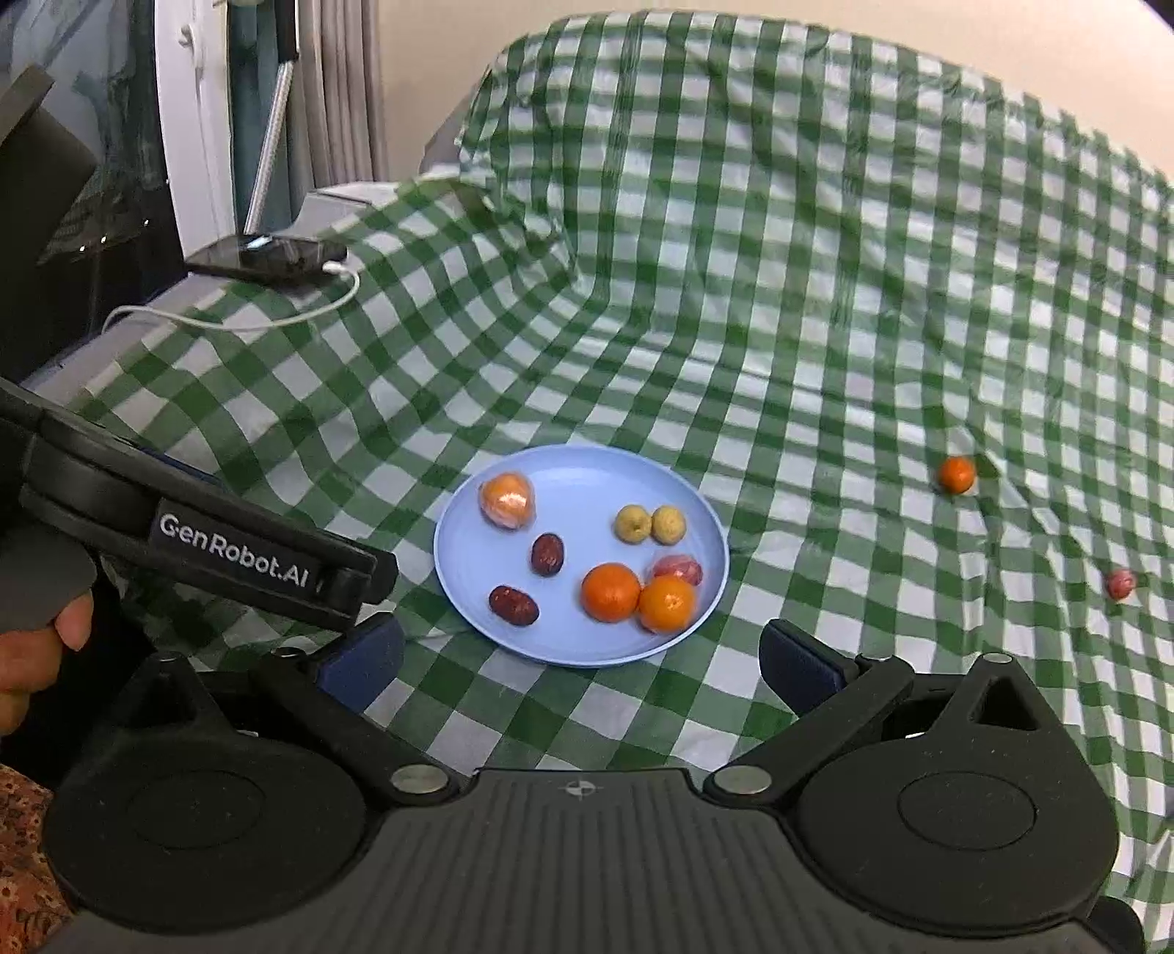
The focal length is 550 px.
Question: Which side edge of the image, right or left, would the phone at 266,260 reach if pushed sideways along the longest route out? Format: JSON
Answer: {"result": "right"}

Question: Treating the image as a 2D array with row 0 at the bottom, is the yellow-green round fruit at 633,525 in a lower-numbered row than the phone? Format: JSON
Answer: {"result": "yes"}

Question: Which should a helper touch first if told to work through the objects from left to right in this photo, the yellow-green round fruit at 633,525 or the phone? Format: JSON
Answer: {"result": "the phone"}

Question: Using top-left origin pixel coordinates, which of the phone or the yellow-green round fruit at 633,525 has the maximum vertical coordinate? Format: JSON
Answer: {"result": "the yellow-green round fruit"}

